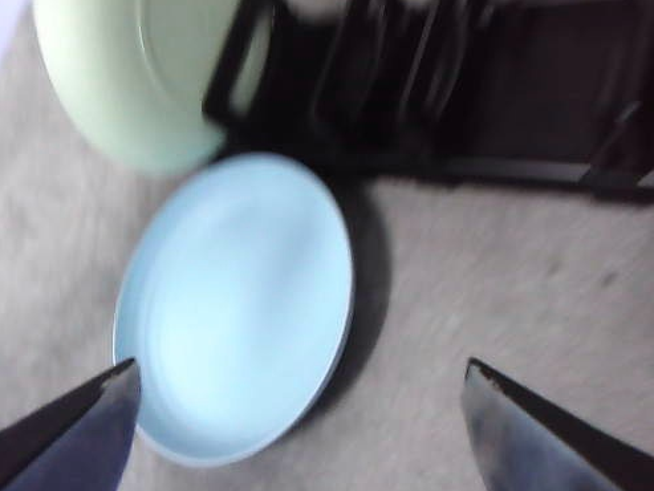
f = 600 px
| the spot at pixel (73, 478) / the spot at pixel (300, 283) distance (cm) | 28 |
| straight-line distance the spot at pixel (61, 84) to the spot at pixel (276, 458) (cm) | 24 |
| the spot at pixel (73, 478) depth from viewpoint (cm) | 10 |
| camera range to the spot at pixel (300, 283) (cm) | 38 |
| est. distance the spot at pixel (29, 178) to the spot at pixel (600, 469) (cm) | 65 |
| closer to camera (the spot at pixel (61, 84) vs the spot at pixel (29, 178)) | spot at pixel (61, 84) |
